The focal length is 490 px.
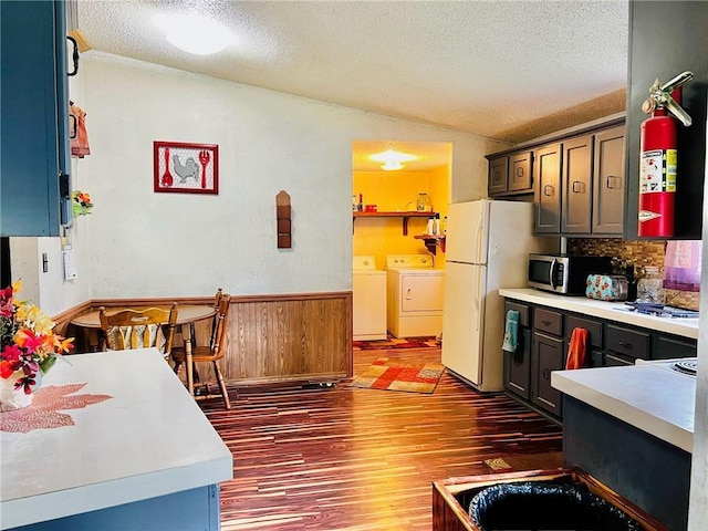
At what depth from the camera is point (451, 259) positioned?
14.9 ft

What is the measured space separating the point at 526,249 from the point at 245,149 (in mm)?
2516

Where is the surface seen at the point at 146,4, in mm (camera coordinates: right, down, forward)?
(-1173, -1473, 2787)

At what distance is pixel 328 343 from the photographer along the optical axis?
443cm

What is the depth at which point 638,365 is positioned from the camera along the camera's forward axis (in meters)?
1.81

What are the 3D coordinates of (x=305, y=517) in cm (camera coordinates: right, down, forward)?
(-22, 118, 230)

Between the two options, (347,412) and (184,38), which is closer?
(184,38)

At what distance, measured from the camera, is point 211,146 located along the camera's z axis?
4.09 meters

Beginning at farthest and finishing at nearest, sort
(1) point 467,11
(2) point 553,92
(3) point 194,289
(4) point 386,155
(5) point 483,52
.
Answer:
(4) point 386,155, (3) point 194,289, (2) point 553,92, (5) point 483,52, (1) point 467,11

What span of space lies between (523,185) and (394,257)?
293 centimetres

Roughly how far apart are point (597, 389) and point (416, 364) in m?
3.69

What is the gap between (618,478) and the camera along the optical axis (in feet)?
4.54

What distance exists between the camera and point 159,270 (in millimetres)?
4031

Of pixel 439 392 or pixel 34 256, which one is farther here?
pixel 439 392

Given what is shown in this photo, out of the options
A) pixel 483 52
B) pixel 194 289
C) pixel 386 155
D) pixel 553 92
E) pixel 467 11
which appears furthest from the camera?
pixel 386 155

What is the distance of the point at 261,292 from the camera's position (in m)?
4.27

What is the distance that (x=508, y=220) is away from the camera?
405 centimetres

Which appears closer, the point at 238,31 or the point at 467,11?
the point at 467,11

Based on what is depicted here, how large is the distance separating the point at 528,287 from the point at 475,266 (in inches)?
19.1

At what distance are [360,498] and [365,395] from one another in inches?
64.9

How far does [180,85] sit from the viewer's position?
158 inches

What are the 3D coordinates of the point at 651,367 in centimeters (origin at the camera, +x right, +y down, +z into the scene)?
(104, 36, 173)

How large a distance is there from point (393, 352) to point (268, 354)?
5.93 feet
